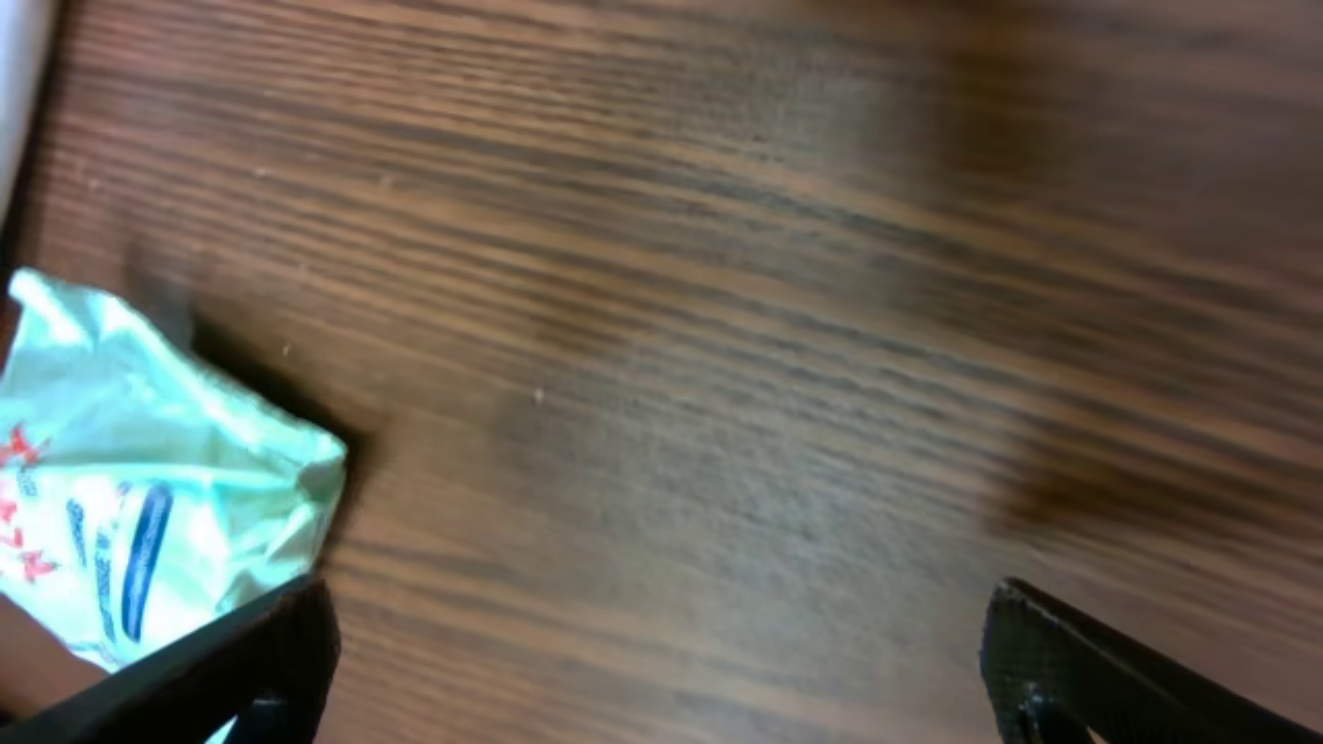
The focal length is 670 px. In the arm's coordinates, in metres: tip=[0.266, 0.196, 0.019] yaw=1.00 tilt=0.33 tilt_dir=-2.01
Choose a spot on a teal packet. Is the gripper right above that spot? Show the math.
Teal packet: pixel (172, 484)
Going straight down, the gripper lands at: (709, 491)
Offset right in the image ≈ -0.103 m
Offset up in the image ≈ -0.007 m
Image right, in the arm's axes = (cos(yaw), sin(yaw)) = (cos(1.00), sin(1.00)) = (0.540, 0.841)
Image up, in the arm's axes = (-sin(yaw), cos(yaw)) = (-0.841, 0.540)
Move = offset right × image right + offset up × image up = -0.103 × (0.540, 0.841) + (-0.007) × (-0.841, 0.540) = (-0.050, -0.090) m
Goal = tip + move = (0.266, 0.196) + (-0.050, -0.090) = (0.216, 0.106) m
Length of the move = √((-0.050)² + (-0.090)²) = 0.103 m
Lined up (within 0.02 m)? 0.103 ≥ 0.02, so no
